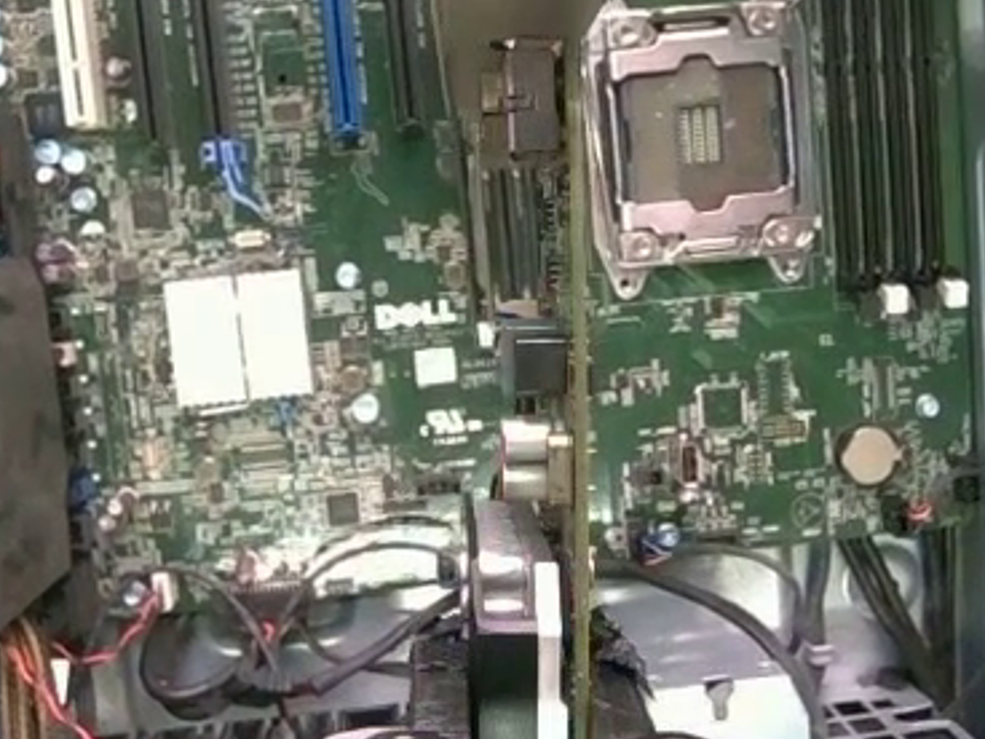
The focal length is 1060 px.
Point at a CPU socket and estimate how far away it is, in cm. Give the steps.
Location: (697, 87)
Endpoints: (688, 5), (710, 261)
Apparent size = sqrt((710 - 688)**2 + (261 - 5)**2) = 257 px
Physical size ~ 8.4 cm
Depth = focal length * physical size / apparent size = 1060 * 8.4 / 257 = 34.6 cm
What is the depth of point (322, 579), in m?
0.359
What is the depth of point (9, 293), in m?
0.296
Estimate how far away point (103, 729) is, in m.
0.350
